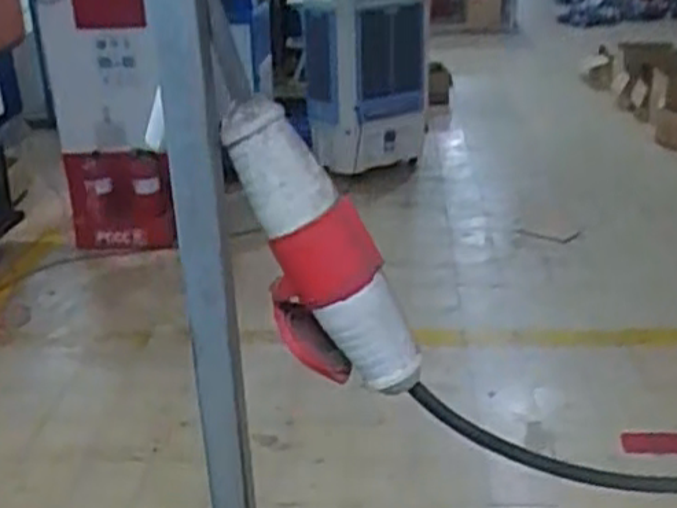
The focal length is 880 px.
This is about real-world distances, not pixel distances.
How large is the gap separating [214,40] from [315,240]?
162mm

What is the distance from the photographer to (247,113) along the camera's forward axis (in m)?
0.634

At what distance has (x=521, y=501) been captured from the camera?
8.367 feet

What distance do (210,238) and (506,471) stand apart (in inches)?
86.05

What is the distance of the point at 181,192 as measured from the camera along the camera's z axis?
63.1cm

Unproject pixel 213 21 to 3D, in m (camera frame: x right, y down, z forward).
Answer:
(-0.086, -0.160, 0.603)

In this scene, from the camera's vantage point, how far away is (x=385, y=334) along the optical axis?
2.064ft

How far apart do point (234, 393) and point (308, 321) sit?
0.299 ft

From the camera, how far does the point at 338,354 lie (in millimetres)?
658

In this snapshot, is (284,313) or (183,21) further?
(284,313)

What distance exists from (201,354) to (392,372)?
15.3 centimetres

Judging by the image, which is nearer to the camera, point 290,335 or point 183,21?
point 183,21

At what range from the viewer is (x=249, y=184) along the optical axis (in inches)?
23.37

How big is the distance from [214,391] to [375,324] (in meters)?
0.151

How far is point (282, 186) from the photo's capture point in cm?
58.6

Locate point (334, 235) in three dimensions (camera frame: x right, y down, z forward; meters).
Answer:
(-0.003, -0.013, 0.614)

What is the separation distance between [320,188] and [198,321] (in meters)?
0.146

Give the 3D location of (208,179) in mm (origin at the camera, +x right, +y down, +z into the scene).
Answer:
(-98, -56, 660)

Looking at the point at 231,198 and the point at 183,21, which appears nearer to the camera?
the point at 183,21

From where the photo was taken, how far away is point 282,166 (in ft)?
2.049

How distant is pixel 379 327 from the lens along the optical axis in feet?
2.044
